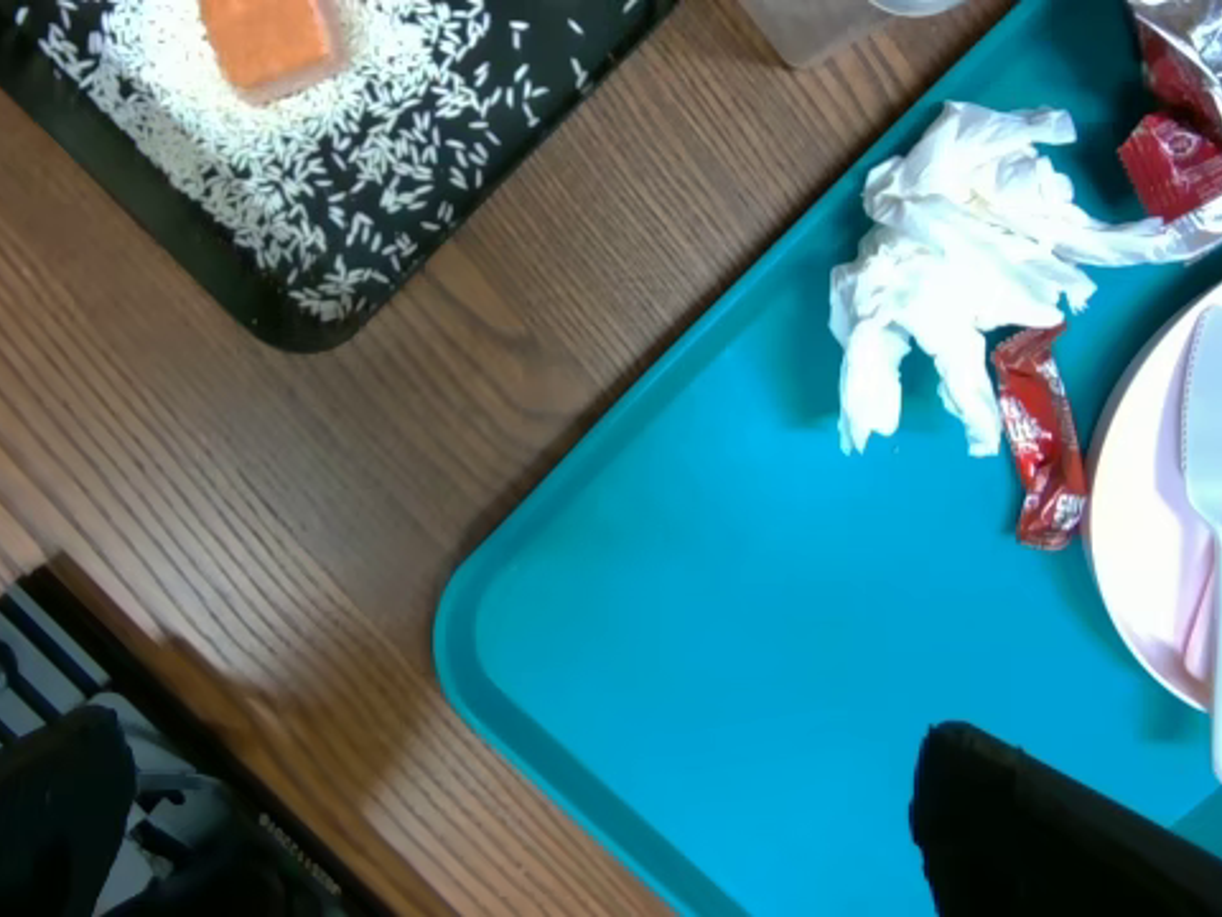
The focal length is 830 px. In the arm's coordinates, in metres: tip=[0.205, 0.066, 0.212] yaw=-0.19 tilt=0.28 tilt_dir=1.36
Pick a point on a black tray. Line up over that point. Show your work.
Black tray: at (212, 255)
Going straight down, the gripper lands at: (518, 449)
Offset right in the picture ≈ -0.111 m
Offset up in the picture ≈ 0.070 m
Picture right, in the arm's axes = (cos(yaw), sin(yaw)) = (cos(-0.19), sin(-0.19)) = (0.982, -0.189)
Picture up, in the arm's axes = (-sin(yaw), cos(yaw)) = (0.189, 0.982)
Move = offset right * picture right + offset up * picture up = -0.111 * (0.982, -0.189) + 0.070 * (0.189, 0.982) = (-0.096, 0.090) m
Target = tip + move = (0.205, 0.066) + (-0.096, 0.090) = (0.109, 0.156) m
Length of the move = sqrt((-0.096)^2 + 0.090^2) = 0.132 m
Lined up before moving (within 0.02 m)? 0.132 >= 0.02, so no
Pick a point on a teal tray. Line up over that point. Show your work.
Teal tray: at (752, 599)
Going straight down, the gripper lands at: (518, 449)
Offset right in the picture ≈ 0.090 m
Offset up in the picture ≈ -0.057 m
Picture right, in the arm's axes = (cos(yaw), sin(yaw)) = (cos(-0.19), sin(-0.19)) = (0.982, -0.189)
Picture up, in the arm's axes = (-sin(yaw), cos(yaw)) = (0.189, 0.982)
Move = offset right * picture right + offset up * picture up = 0.090 * (0.982, -0.189) + (-0.057) * (0.189, 0.982) = (0.078, -0.073) m
Target = tip + move = (0.205, 0.066) + (0.078, -0.073) = (0.283, -0.007) m
Length of the move = sqrt(0.078^2 + (-0.073)^2) = 0.107 m
Lined up before moving (within 0.02 m)? 0.107 >= 0.02, so no
